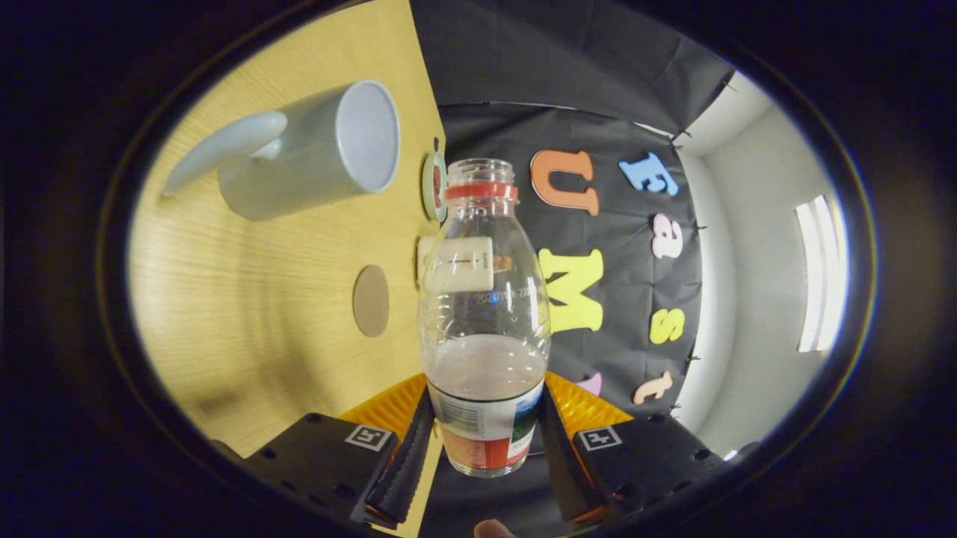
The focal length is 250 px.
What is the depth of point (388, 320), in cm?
32.1
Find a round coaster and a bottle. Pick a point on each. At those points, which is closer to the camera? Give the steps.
Round coaster: at (370, 292), depth ≈ 26.9 cm
Bottle: at (483, 301), depth ≈ 9.1 cm
Depths: 9.1 < 26.9
Closer: bottle
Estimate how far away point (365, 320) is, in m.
0.252
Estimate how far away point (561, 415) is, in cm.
8.8
